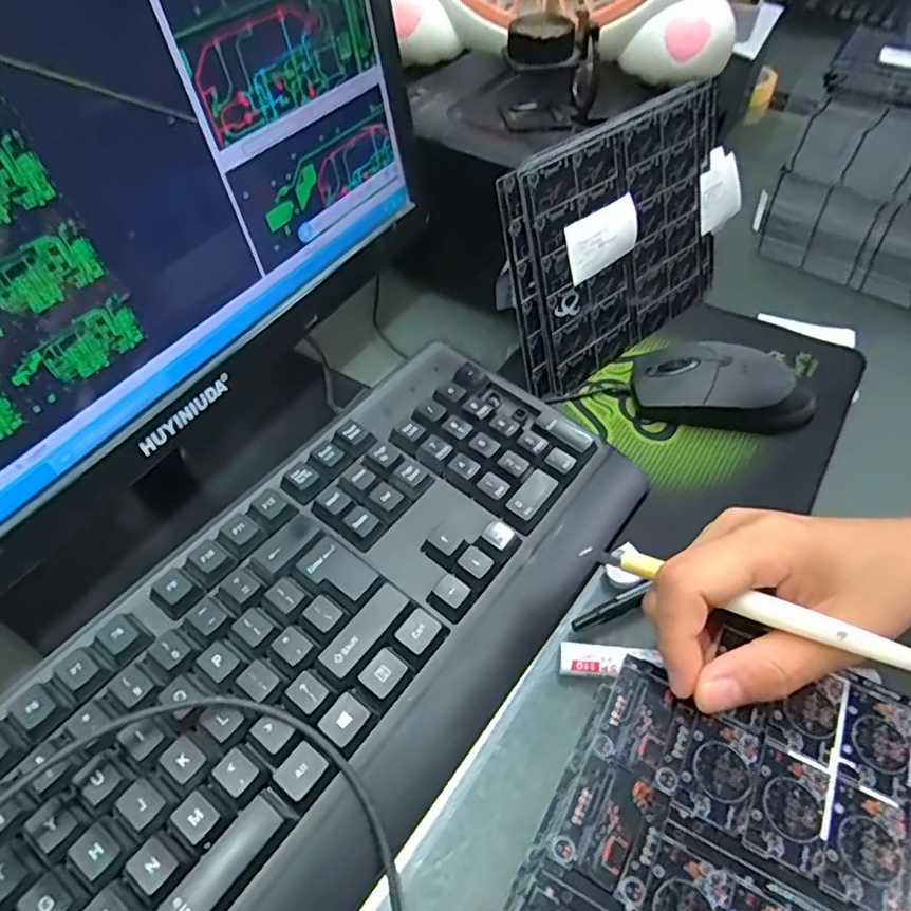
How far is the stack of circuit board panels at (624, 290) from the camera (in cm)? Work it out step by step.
Opposite edges: (711, 83), (536, 395)
Real size ≈ 23.8 cm
Apparent size = √((711 − 536)² + (395 − 83)²) = 358 px
Focal length ≈ 620 px
Distance = focal length × real size / apparent size = 620 × 23.8 / 358 = 41.2 cm
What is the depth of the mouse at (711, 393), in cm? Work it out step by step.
Opposite edges: (631, 374), (814, 398)
Real size ≈ 11.8 cm
Apparent size = √((814 − 631)² + (398 − 374)²) = 185 px
Distance = focal length × real size / apparent size = 620 × 11.8 / 185 = 39.5 cm
